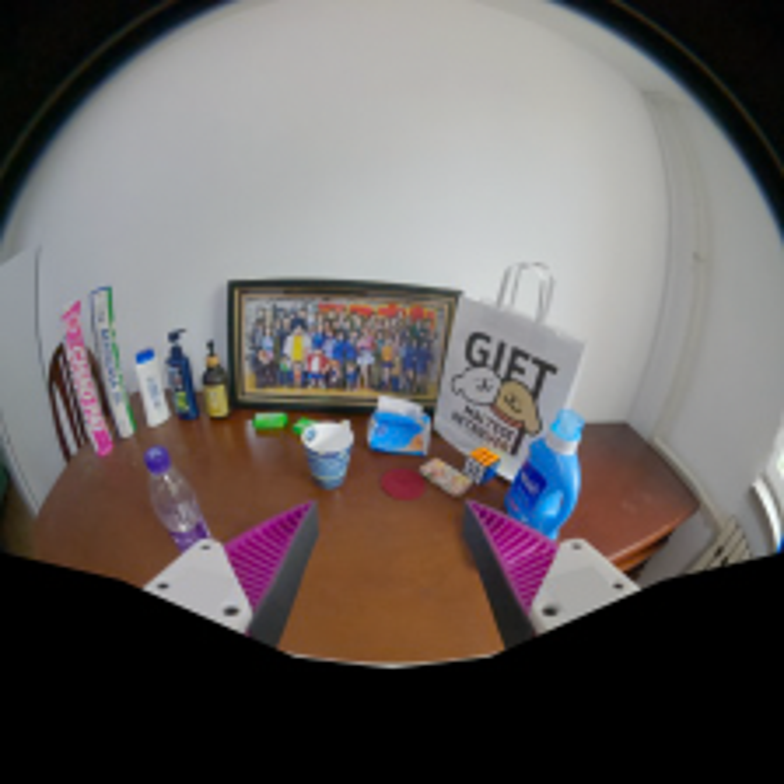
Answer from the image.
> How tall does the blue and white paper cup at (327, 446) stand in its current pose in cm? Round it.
11
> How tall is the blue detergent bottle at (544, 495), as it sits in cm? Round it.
23
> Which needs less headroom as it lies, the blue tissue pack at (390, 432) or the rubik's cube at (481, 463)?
rubik's cube
